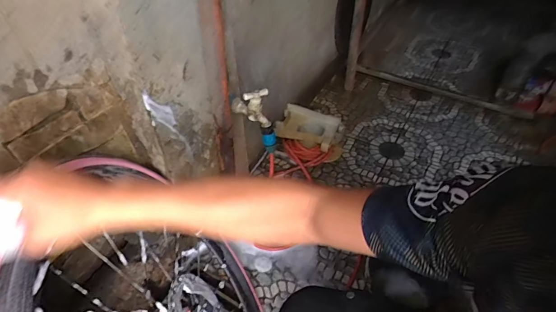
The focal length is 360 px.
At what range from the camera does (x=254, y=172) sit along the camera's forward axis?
4.178 ft

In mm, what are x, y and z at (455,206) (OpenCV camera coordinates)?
(144, 41, 288)

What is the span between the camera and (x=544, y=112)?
1364 mm

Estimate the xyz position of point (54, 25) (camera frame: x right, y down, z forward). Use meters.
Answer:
(-0.350, -0.205, 0.557)

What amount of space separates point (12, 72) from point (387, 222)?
0.564 metres

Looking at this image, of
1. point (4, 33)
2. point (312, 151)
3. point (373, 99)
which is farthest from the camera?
point (373, 99)

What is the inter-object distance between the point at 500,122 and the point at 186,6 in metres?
1.252

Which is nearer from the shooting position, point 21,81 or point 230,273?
point 21,81

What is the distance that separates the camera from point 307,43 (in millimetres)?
1527

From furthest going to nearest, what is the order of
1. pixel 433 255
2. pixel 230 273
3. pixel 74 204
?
1. pixel 230 273
2. pixel 74 204
3. pixel 433 255

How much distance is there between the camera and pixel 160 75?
68.3cm

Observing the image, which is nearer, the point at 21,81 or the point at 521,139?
the point at 21,81

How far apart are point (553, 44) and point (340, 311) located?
1.264 metres

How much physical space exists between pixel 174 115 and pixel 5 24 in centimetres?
32.2

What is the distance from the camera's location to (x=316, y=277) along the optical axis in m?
0.963

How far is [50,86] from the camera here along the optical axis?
23.07 inches

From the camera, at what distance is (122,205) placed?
0.397m

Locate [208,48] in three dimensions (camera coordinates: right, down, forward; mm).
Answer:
(-138, -214, 702)

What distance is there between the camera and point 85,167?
59.3cm

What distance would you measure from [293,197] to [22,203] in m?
0.281

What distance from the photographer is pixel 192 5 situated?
685 millimetres

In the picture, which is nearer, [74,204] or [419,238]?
[419,238]

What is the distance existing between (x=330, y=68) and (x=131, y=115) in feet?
3.723
